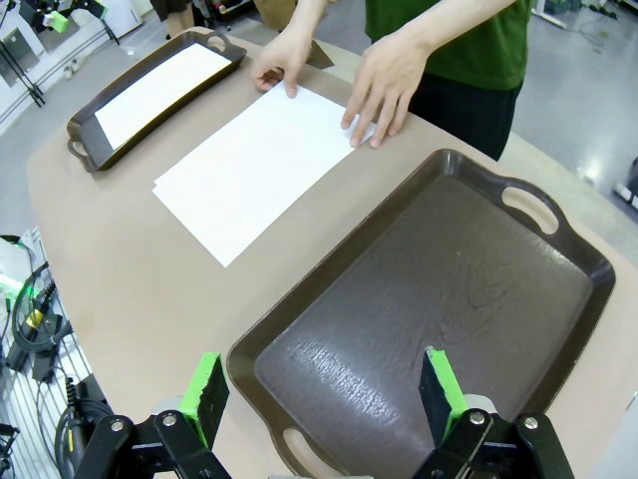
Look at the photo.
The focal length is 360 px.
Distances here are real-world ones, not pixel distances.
From the spot at pixel (406, 48) to the spot at pixel (585, 280) it is 372 millimetres.
From the spot at pixel (443, 449) to the spot at pixel (48, 209) it is 777 millimetres.
From the spot at pixel (341, 75) to the spot at pixel (66, 219) it is 1788 millimetres.
Relative to the camera, the spot at pixel (443, 449) sits at a depth of 80 millimetres.
The scene depth at the spot at pixel (48, 209) is 576 millimetres.
